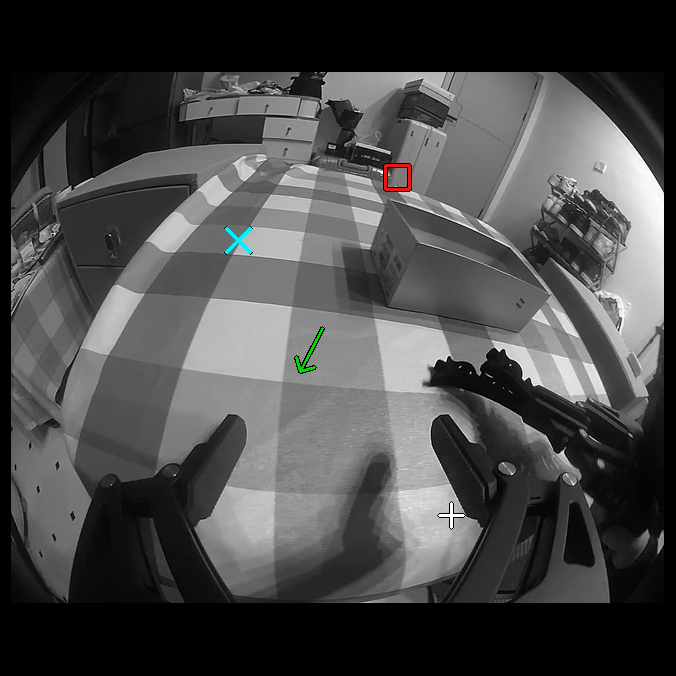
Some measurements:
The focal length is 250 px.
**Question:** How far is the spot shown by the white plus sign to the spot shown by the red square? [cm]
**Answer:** Just about 178.2 centimeters.

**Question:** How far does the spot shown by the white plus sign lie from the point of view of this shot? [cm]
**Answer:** It's about 11.0 centimeters away.

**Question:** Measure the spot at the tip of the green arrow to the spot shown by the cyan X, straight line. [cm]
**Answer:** roughly 16.3 centimeters

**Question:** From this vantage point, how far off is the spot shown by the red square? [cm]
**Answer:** It's roughly 134.5 centimeters from the lens.

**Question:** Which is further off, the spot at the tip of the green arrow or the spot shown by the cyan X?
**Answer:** The spot shown by the cyan X is further away.

